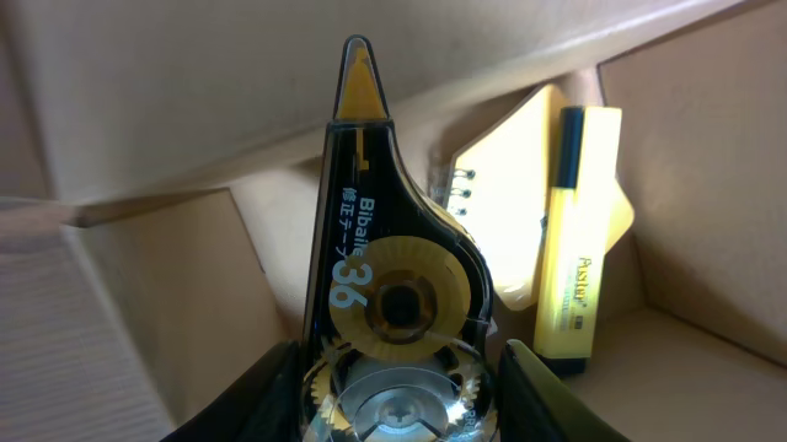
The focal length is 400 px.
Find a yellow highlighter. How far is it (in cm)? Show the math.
Position in the image: (581, 194)
Opposite edges: (546, 236), (604, 244)
Span in the image = sqrt((604 - 546)^2 + (244 - 236)^2) = 59 px
Actual span ≈ 2.4 cm
Distance = focal length * actual span / span in the image = 400 * 2.4 / 59 = 16.3 cm
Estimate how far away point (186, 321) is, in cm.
10.7
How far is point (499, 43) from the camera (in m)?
0.09
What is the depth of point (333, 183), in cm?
7.1
